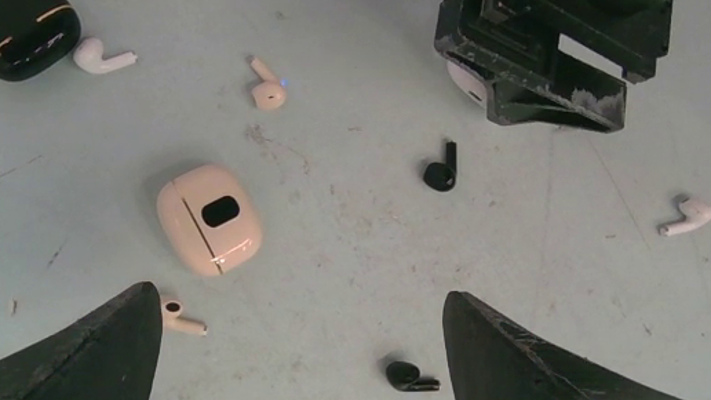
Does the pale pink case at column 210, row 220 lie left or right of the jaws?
Left!
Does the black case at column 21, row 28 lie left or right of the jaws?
Left!
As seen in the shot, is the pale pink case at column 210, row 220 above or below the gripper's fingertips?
The pale pink case at column 210, row 220 appears above the gripper's fingertips in the shot.
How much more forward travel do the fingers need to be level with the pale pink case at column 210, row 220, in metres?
Still 0.110 metres.
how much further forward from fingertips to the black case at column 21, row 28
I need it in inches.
7.1 inches in the pointing direction.
